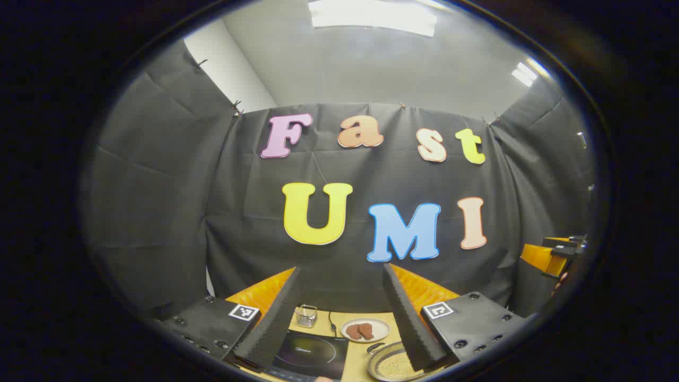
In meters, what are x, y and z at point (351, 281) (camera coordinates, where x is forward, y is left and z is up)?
(0.730, -0.065, -0.498)

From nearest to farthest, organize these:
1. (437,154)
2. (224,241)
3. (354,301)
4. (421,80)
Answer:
(354,301)
(224,241)
(437,154)
(421,80)

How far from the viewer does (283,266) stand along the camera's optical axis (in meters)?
0.751

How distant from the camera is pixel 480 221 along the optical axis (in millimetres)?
704

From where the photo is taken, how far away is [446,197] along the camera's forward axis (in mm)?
781

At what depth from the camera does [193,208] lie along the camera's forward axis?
69.9cm

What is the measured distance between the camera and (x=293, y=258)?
0.756 meters

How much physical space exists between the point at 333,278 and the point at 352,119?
107.6cm

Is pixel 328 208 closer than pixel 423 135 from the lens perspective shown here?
Yes

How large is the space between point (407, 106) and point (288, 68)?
2.096 m

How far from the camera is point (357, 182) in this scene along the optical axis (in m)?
0.851

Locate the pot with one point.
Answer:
(390, 365)

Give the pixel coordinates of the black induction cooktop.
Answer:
(313, 350)

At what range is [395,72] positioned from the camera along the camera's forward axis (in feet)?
5.736

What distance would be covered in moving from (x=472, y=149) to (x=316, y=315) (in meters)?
1.471

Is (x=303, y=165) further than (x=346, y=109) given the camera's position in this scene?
No

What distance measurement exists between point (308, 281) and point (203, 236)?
2.260 feet

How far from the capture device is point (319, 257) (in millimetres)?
757

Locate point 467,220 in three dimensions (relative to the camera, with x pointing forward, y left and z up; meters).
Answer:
(0.722, -0.708, -0.174)

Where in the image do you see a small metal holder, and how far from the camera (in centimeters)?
(306, 315), 55.2 centimeters
